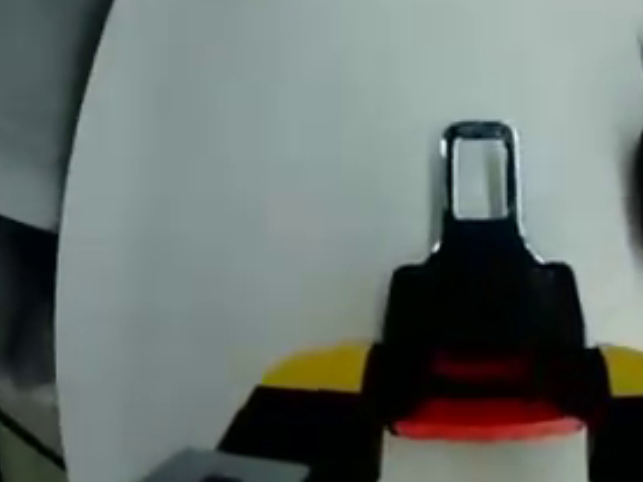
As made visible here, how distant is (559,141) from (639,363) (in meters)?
0.08

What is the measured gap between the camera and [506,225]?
0.13 meters

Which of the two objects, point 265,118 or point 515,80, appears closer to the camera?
point 515,80

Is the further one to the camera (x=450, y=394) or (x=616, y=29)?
(x=616, y=29)

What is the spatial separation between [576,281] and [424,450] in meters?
0.06

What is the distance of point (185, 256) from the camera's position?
0.16 meters

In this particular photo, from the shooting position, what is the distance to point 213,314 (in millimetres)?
156

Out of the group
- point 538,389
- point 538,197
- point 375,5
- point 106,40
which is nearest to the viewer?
point 538,389

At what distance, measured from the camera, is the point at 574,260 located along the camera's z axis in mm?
129

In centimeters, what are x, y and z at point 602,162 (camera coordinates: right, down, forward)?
(8.4, -2.2, 13.1)

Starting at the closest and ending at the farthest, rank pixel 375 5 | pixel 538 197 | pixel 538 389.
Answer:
pixel 538 389
pixel 538 197
pixel 375 5

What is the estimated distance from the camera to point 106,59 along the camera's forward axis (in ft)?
0.64

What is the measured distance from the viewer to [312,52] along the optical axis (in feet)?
0.55

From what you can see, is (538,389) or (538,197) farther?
(538,197)

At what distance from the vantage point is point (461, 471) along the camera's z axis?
12.7cm

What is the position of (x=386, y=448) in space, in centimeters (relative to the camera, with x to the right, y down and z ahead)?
(1.5, 6.0, 13.4)

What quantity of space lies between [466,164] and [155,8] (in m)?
0.15

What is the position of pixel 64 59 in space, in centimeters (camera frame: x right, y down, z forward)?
(-12.9, -7.5, 20.4)

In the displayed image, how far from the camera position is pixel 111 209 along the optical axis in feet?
0.58

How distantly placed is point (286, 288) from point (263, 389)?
57 millimetres

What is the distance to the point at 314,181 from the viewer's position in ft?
0.51

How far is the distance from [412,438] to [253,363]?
0.169 ft

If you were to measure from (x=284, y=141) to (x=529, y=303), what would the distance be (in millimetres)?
92
